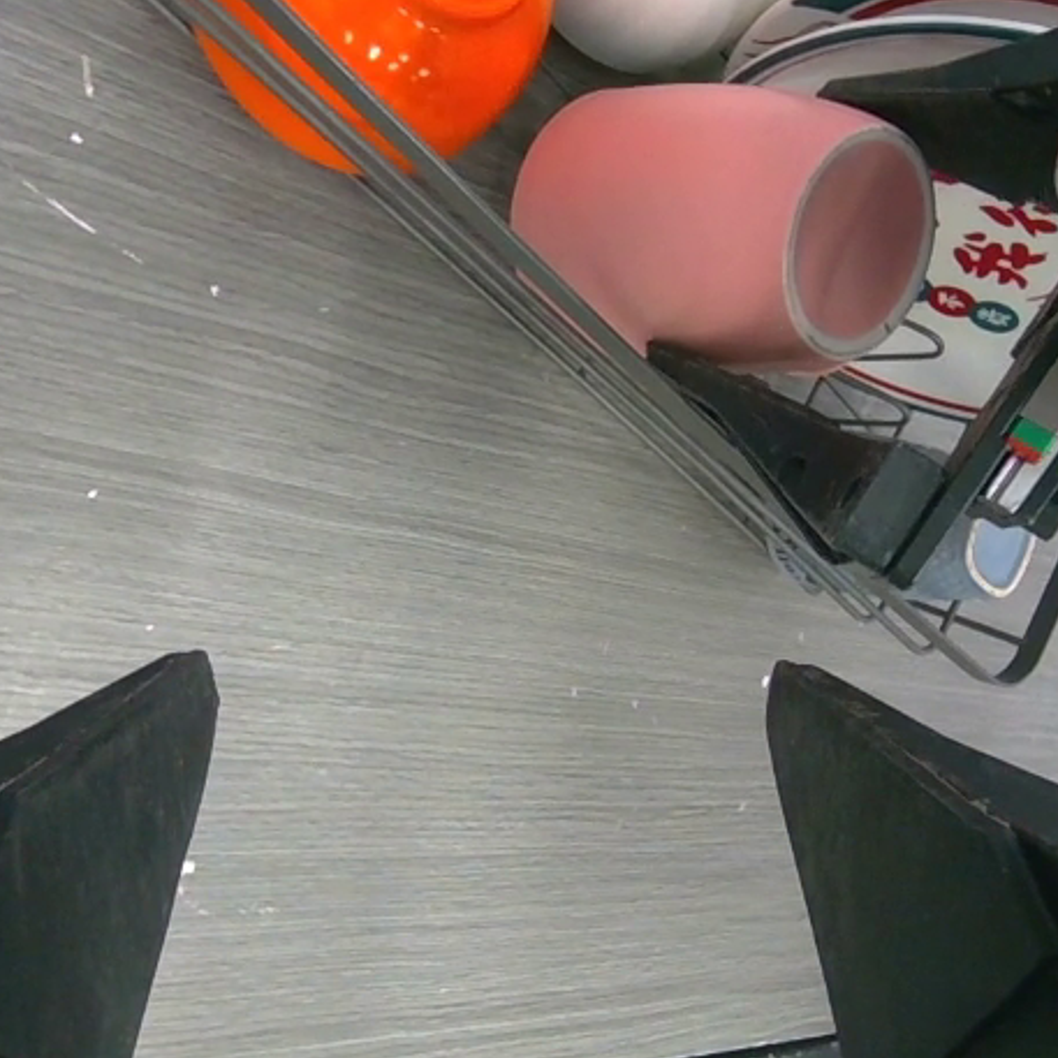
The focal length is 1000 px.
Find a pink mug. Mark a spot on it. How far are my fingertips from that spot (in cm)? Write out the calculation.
Where the fingertips would meet: pixel (483, 675), depth ≈ 14.9 cm
Pink mug: pixel (718, 202), depth ≈ 25.0 cm
Forward = object depth - fingertip depth = 25.0 - 14.9 = 10.1 cm
Right of the fingertips ≈ 5.7 cm
Down from the fingertips ≈ -10.6 cm
Total distance = √(forward² + right² + down²) = √(10.1² + 5.7² + (-10.6)²) = 15.7 cm
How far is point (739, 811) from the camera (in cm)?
48.2
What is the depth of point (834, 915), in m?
0.119
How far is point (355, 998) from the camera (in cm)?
37.9
